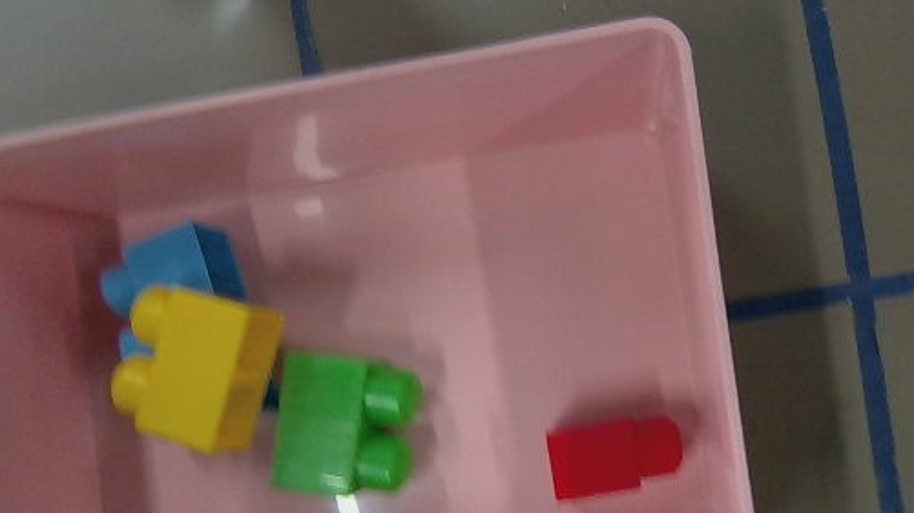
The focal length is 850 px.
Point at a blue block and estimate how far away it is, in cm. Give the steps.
Position in the image: (192, 254)
Endpoints: (101, 277), (235, 259)
Apparent size = √((235 − 101)² + (277 − 259)²) = 135 px
Real size ≈ 6.1 cm
Distance = focal length × real size ÷ apparent size = 850 × 6.1 ÷ 135 = 38.4 cm
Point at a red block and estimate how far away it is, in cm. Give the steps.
Position in the image: (597, 459)
Endpoints: (552, 467), (682, 445)
Apparent size = √((682 − 552)² + (467 − 445)²) = 132 px
Real size ≈ 5.9 cm
Distance = focal length × real size ÷ apparent size = 850 × 5.9 ÷ 132 = 38.0 cm
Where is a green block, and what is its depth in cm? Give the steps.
Position in the image: (338, 400)
Endpoints: (339, 492), (355, 360)
Apparent size = √((355 − 339)² + (492 − 360)²) = 133 px
Real size ≈ 5.9 cm
Distance = focal length × real size ÷ apparent size = 850 × 5.9 ÷ 133 = 37.7 cm
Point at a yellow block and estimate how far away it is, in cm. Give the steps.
Position in the image: (192, 395)
Endpoints: (172, 440), (214, 299)
Apparent size = √((214 − 172)² + (440 − 299)²) = 147 px
Real size ≈ 6.2 cm
Distance = focal length × real size ÷ apparent size = 850 × 6.2 ÷ 147 = 35.9 cm
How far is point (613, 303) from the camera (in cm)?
39.8
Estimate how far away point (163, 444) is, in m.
0.426
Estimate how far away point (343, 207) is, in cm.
41.6
